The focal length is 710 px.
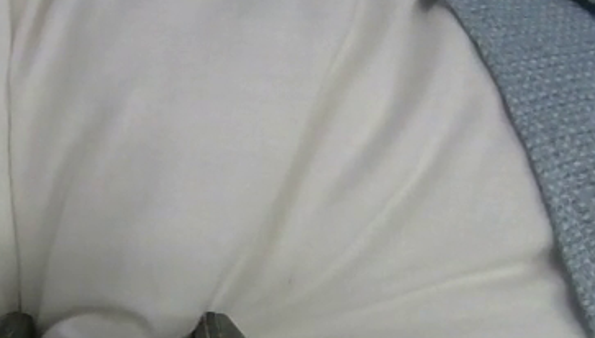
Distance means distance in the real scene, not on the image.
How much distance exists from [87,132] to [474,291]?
0.309 feet

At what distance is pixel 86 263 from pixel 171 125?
35 mm

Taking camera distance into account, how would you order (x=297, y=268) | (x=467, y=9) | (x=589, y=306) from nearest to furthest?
(x=297, y=268) → (x=589, y=306) → (x=467, y=9)

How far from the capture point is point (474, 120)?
0.185 meters

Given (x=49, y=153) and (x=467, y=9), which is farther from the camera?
(x=467, y=9)

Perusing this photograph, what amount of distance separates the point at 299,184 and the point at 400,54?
0.157 feet

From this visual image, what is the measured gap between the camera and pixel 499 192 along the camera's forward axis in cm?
17.8

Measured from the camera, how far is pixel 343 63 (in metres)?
0.180

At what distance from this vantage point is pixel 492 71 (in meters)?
0.194

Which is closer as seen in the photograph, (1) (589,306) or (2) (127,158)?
(2) (127,158)

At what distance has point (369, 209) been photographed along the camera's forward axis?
165 millimetres

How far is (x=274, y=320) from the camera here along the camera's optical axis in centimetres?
15.1

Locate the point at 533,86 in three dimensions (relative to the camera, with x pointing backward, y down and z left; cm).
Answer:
(-19.5, -2.0, -5.7)

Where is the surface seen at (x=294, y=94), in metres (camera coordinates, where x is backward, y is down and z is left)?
(-0.167, -0.017, 0.002)

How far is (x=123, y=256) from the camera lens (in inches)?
5.40

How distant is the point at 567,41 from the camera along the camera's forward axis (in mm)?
207

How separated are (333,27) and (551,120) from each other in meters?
0.059

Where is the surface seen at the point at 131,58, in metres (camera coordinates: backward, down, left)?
(-0.157, -0.025, 0.037)

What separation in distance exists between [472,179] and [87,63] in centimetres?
9.3

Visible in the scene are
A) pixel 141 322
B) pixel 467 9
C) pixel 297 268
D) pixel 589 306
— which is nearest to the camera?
pixel 141 322

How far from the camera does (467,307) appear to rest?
0.550ft

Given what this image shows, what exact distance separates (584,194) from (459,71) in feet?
0.137

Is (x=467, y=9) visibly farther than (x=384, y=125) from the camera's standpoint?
Yes
